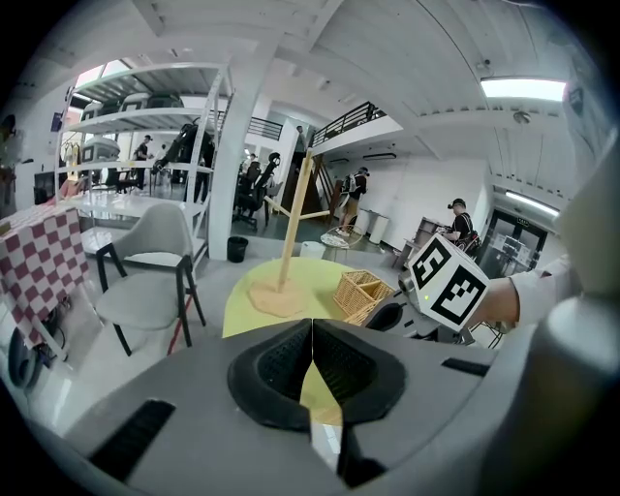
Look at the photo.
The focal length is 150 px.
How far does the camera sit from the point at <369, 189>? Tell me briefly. 4.27 m.
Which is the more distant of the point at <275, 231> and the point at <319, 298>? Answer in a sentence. It's the point at <275, 231>.
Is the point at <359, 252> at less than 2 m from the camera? no
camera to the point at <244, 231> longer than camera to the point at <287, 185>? no
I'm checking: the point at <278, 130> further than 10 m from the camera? no
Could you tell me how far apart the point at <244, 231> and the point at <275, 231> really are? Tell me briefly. Roughly 0.51 m.
